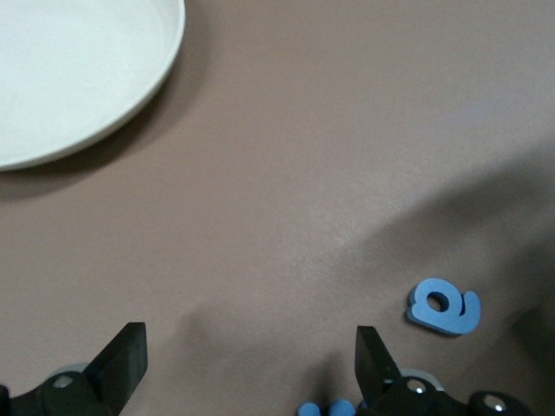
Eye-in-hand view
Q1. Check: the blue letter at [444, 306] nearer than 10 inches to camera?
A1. yes

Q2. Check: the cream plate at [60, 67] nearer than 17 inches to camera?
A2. yes

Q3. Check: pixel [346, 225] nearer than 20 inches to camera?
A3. yes

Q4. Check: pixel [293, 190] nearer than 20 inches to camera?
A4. yes

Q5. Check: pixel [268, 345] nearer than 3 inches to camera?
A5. no

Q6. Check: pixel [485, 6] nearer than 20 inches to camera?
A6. yes

